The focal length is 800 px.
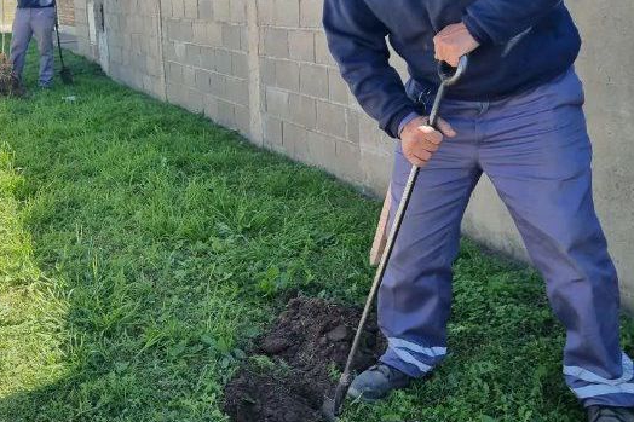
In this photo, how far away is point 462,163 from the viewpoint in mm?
2649

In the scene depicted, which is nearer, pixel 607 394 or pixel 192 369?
pixel 607 394

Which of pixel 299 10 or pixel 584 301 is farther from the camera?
pixel 299 10

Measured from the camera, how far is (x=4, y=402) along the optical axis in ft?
9.68

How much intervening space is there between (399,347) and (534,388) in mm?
472

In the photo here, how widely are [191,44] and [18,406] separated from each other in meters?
5.24

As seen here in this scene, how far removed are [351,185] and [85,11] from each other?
8.67m

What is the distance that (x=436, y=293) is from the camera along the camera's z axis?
2873mm

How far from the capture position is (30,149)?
256 inches

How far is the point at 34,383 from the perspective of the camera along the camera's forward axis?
3057 mm

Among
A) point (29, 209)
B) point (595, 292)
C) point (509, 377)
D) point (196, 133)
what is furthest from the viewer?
point (196, 133)

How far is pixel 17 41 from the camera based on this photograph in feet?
32.4

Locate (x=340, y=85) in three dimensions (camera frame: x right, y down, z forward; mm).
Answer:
(150, -803, 5071)

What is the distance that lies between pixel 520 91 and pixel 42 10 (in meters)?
8.84

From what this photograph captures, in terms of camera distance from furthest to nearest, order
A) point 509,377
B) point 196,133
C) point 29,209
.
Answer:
1. point 196,133
2. point 29,209
3. point 509,377

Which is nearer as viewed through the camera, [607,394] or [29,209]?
[607,394]

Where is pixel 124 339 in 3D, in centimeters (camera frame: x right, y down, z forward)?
(-81, 54, 334)

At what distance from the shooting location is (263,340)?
3.30 m

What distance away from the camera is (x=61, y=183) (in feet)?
17.9

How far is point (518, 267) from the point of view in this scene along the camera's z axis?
12.6ft

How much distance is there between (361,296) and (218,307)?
0.64 metres

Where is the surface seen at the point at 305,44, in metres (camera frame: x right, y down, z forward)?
(-0.08, -1.14, 5.38)

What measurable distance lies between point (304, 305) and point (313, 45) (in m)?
2.33
